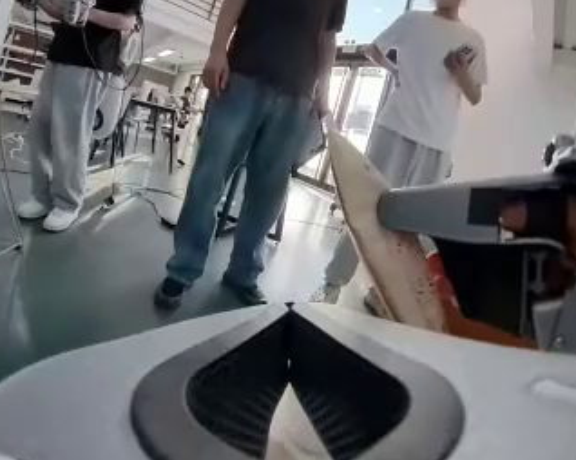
[request] depth from camera for the spot at 149,207
[reply] 1814 mm.
[request] depth from camera for the spot at 368,2
[reply] 3691 mm.
[request] depth from camera for the spot at 57,285
[reply] 867 mm.
